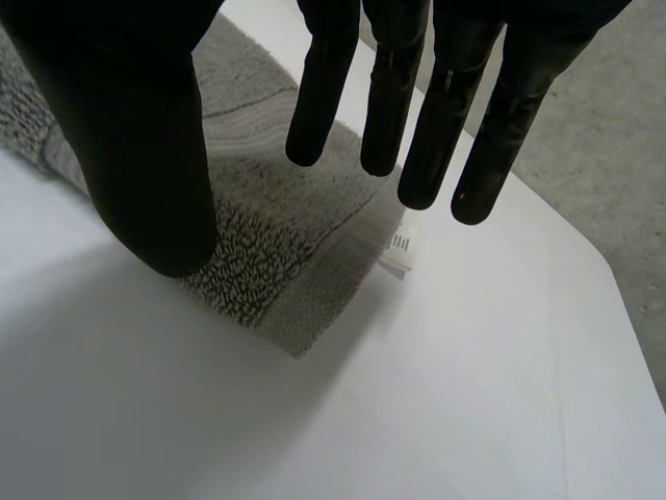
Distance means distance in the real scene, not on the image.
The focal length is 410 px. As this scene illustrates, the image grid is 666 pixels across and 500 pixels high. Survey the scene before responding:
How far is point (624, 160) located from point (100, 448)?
657mm

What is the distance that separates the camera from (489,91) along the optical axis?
0.577 meters

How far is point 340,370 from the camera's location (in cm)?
15.7

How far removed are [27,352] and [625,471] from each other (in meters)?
0.297

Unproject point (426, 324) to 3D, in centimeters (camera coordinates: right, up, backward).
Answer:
(4.9, -4.0, -20.9)

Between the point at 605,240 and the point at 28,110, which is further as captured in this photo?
the point at 605,240

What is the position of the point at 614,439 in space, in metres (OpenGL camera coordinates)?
(0.175, -0.118, -0.250)

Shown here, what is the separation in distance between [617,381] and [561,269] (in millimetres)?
128

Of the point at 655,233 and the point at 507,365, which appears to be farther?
the point at 655,233

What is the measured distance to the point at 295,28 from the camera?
0.480 meters

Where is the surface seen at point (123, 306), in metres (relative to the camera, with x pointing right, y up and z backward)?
(-0.062, -0.018, -0.123)

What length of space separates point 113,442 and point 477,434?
0.145 meters

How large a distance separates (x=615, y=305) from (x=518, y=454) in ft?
1.174

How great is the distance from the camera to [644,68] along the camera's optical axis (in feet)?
1.639

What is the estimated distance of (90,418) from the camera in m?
0.099

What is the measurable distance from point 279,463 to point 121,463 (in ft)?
0.141

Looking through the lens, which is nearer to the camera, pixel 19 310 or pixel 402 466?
pixel 19 310

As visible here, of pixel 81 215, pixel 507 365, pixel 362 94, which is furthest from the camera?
pixel 362 94

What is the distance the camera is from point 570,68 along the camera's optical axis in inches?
20.84

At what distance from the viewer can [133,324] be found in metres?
0.121

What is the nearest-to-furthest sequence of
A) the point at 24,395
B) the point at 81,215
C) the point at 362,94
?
the point at 24,395, the point at 81,215, the point at 362,94

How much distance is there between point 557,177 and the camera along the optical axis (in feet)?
1.926

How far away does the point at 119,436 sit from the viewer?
0.328 ft
